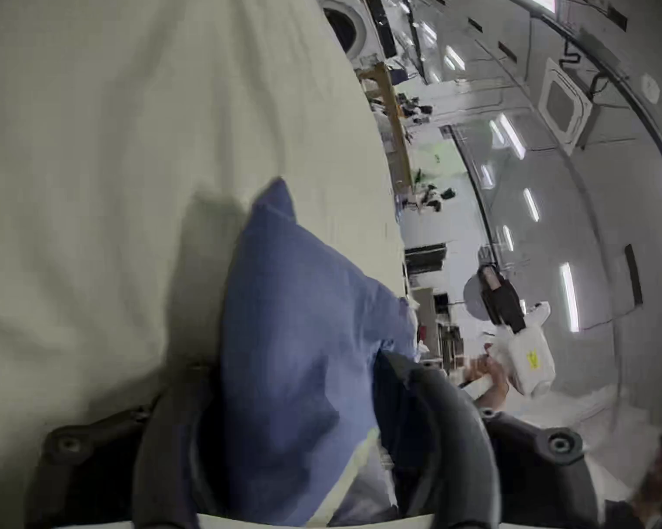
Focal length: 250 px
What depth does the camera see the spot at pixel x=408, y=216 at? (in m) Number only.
4.920
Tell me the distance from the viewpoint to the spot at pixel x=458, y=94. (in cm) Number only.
506.7
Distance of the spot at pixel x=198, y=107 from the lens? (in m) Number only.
0.084
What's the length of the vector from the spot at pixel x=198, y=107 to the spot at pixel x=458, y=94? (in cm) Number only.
757.2
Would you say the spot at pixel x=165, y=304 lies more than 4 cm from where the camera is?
yes
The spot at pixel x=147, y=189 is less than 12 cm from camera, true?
yes
